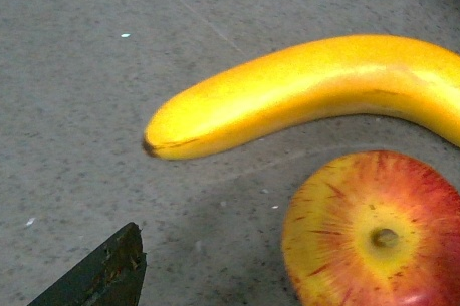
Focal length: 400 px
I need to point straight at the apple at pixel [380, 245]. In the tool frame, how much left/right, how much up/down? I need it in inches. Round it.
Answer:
1 inch to the right, 1 inch down
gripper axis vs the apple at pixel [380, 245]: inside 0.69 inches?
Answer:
no
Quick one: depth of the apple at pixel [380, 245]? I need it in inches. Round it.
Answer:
5 inches
